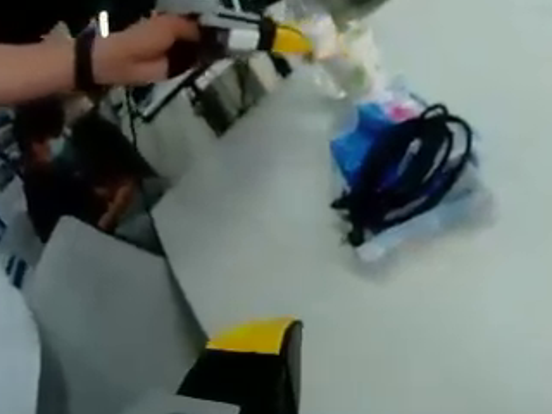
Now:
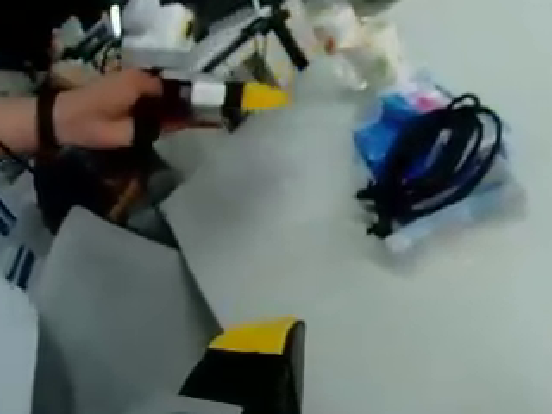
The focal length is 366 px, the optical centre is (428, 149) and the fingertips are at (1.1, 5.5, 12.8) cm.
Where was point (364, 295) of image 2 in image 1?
[343, 303]
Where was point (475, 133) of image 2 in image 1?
[445, 143]
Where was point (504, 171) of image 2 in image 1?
[474, 179]
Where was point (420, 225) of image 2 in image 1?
[391, 234]
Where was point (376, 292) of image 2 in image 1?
[353, 300]
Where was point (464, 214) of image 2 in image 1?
[434, 223]
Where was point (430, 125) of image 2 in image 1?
[403, 134]
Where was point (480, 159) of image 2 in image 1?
[450, 169]
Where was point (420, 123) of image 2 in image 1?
[393, 132]
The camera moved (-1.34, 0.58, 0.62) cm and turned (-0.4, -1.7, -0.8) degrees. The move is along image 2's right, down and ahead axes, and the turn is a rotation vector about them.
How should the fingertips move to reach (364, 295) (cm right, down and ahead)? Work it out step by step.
Match in image 1: (343, 303)
Lens distortion: too large to triangulate
Depth by eye ≈ 24.3 cm
Right of the camera ≈ -4.5 cm
Down from the camera ≈ 10.4 cm
From the fingertips = (right, down, depth) − fingertips = (-4.5, 10.4, 24.3) − (1.1, 5.5, 12.8) = (-5.6, 4.9, 11.5) cm
Between the fingers? no
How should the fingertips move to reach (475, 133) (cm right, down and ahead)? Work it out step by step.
Match in image 1: (445, 143)
Lens distortion: small
Corrected for the turn = (445, 143) rotated by (0.4, 1.7, 0.8) degrees = (456, 141)
Shift in x = 456 − 475 = -19 px
Pixels from centre = 456 − 428 = 28 px
Depth = (focal length × move right − pixels from centre × move ahead) ÷ shift = (366 × (-1.34) − 28 × 0.62) ÷ (-19) = (-490.44 − 17.36) ÷ (-19) = -507.8 ÷ (-19) = 26.7 cm
Right of the camera = (x − centre x) × depth ÷ focal length = (475 − 428) × 26.7 ÷ 366 = 3.4 cm
Down from the camera = (y − centre y) × depth ÷ focal length = (133 − 149) × 26.7 ÷ 366 = -1.2 cm
From the fingertips = (right, down, depth) − fingertips = (3.4, -1.2, 26.7) − (1.1, 5.5, 12.8) = (2.3, -6.7, 13.9) cm
Between the fingers? no
